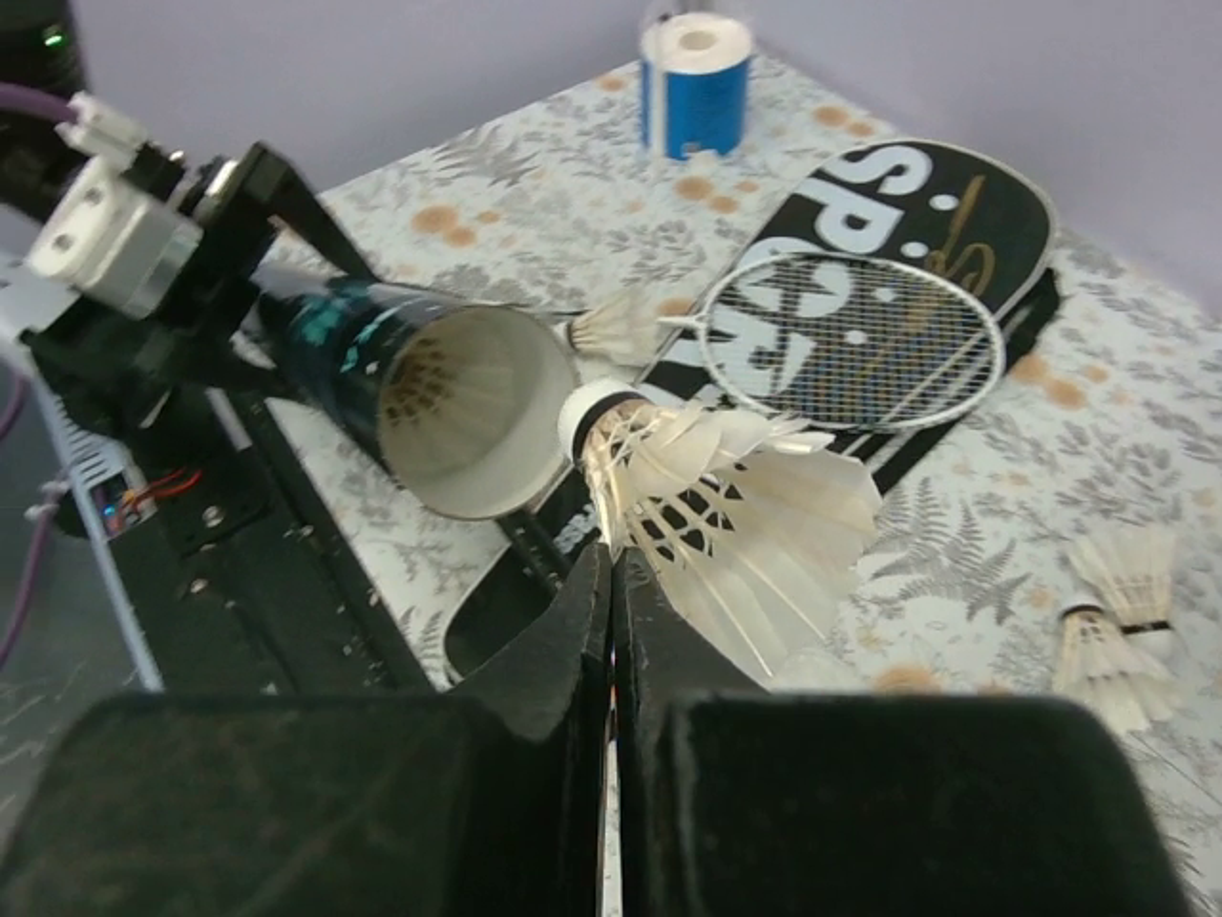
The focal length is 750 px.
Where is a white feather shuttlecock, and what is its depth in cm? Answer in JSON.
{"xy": [1104, 673], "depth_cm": 41.6}
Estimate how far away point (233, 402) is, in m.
0.623
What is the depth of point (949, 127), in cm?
77.4
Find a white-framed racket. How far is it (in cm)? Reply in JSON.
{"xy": [846, 342], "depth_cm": 61.7}
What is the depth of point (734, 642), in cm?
17.5
